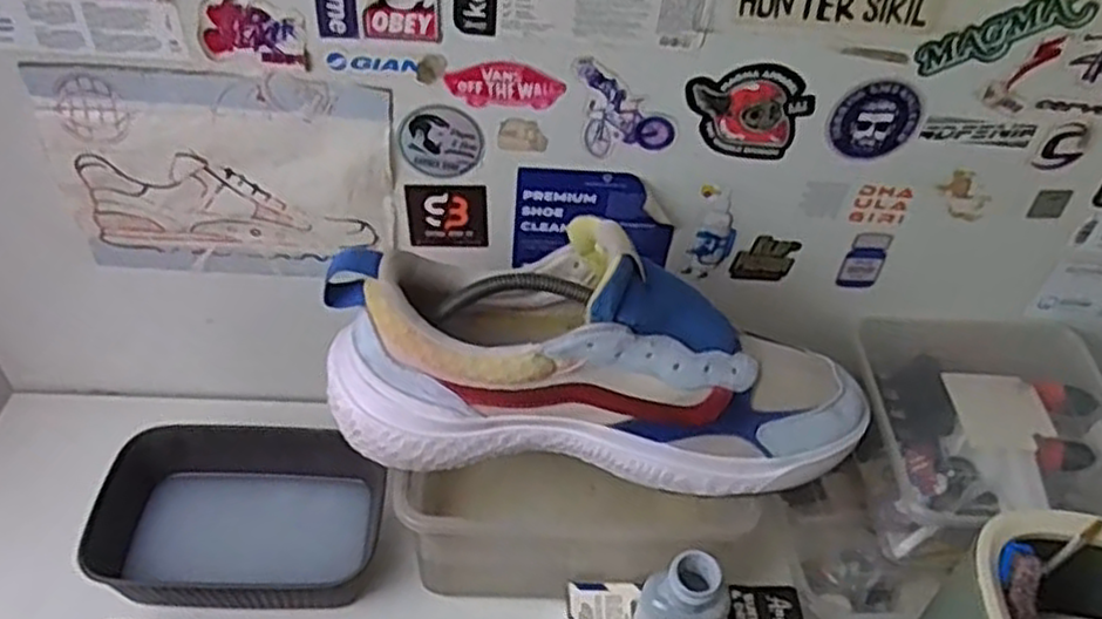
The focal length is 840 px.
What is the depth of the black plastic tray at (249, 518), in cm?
53.1
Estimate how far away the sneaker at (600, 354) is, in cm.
45.1
